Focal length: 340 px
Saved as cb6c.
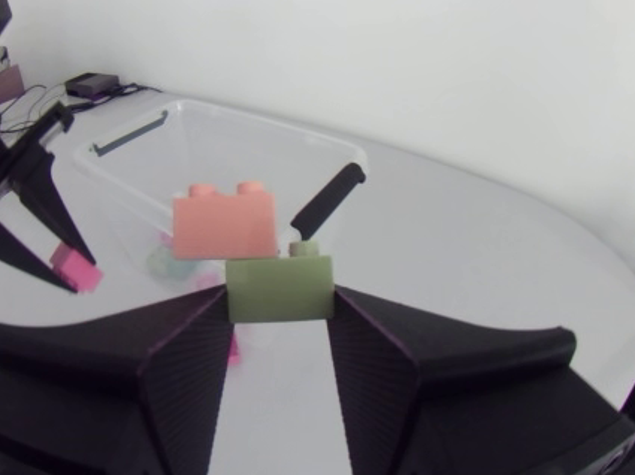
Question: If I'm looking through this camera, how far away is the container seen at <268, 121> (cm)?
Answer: 38.3 centimeters

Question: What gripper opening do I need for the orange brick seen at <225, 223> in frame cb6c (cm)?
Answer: 2.0 centimeters

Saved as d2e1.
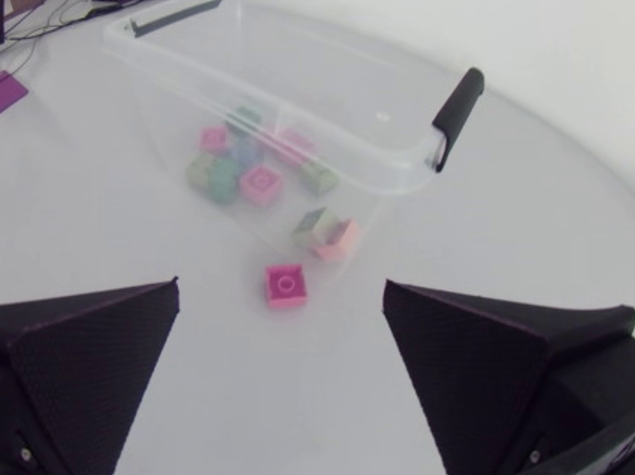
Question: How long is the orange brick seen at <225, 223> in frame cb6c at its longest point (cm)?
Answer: 3.2 centimeters

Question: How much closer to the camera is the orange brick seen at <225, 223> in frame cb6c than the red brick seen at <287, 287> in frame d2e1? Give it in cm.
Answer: 17.7 centimeters

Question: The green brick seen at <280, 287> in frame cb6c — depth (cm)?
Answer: 9.9 centimeters

